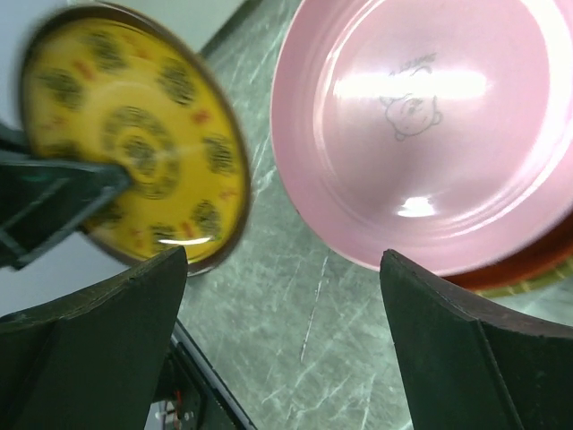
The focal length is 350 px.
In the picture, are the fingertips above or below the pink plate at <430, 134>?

Below

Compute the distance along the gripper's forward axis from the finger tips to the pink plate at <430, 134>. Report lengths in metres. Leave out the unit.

0.08

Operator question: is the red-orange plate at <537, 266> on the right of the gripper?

Yes

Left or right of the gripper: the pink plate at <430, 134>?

right

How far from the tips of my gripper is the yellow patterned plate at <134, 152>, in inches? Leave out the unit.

4

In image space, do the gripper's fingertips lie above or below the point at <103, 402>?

Above

